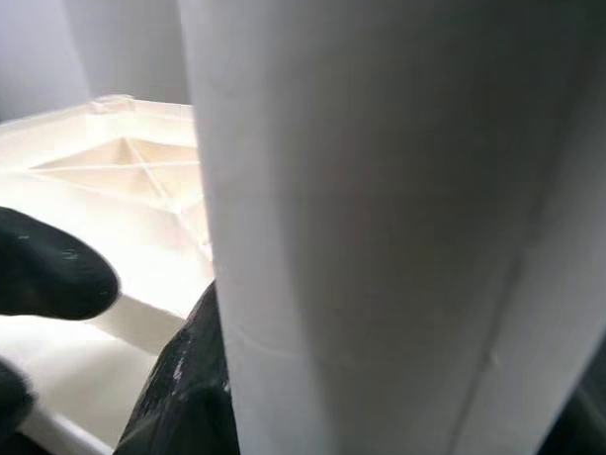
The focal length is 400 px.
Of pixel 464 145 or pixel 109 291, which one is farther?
pixel 109 291

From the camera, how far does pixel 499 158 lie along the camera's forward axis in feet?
0.150

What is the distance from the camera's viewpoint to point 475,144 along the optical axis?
0.149 feet

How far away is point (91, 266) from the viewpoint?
0.104m

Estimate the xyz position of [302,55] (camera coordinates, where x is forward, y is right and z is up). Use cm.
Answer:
(4.7, 0.0, 2.0)

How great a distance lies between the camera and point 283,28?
1.85 inches

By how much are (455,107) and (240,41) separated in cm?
2.8

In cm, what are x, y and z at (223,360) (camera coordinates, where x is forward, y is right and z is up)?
(6.2, -1.2, -2.1)

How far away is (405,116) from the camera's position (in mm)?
45

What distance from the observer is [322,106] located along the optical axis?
0.157 ft

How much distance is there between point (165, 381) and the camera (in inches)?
2.41

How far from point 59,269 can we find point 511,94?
0.105 m

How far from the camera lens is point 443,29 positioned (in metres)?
0.042

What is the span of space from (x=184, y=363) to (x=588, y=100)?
0.211 feet

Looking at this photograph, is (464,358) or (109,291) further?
(109,291)

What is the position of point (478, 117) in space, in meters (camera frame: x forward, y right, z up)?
(0.044, 0.020, 0.012)

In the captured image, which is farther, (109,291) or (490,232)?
(109,291)

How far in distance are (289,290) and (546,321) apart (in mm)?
37

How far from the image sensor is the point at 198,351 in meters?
0.064

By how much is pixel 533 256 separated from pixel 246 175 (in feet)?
0.131
